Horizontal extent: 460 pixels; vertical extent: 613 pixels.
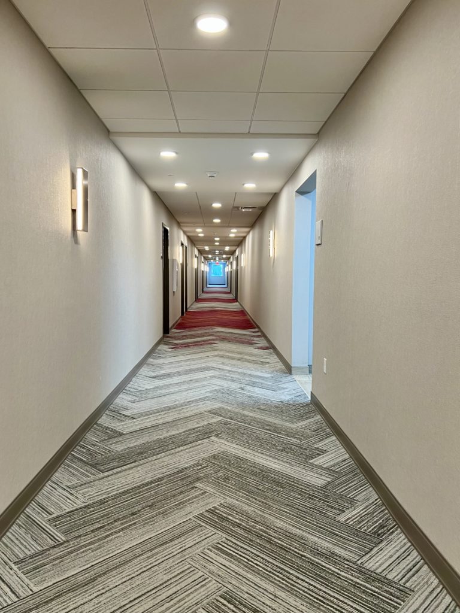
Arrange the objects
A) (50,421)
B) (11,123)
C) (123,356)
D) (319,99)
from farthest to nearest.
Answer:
1. (123,356)
2. (319,99)
3. (50,421)
4. (11,123)

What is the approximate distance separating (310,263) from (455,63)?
3429mm

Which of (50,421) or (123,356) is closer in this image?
(50,421)

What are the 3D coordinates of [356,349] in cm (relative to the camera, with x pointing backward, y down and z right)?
(-266, 28, 81)

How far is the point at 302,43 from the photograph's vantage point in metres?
2.26

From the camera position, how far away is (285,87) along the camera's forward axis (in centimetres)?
280

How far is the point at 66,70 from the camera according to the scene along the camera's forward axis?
256 cm

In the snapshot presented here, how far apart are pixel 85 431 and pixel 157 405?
82 cm

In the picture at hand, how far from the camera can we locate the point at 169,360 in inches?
226

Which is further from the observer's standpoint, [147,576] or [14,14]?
[14,14]

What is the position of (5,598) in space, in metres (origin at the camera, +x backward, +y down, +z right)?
(-1.51, 1.07, -0.82)

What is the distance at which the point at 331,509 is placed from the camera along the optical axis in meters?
2.12

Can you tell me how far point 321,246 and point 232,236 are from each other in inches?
378

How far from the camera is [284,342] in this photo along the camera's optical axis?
5.58 metres

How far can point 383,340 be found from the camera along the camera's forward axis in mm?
2211

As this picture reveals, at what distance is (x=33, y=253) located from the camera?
218 centimetres

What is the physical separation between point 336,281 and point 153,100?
74.6 inches

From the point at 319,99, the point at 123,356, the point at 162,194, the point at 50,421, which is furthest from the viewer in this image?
the point at 162,194

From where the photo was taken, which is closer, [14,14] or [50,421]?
[14,14]

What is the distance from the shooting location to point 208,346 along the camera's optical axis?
6.80 meters

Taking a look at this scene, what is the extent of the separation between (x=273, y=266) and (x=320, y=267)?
294 cm

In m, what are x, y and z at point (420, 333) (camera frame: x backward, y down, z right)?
(-1.80, 0.12, 0.83)

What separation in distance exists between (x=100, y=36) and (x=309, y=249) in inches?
127
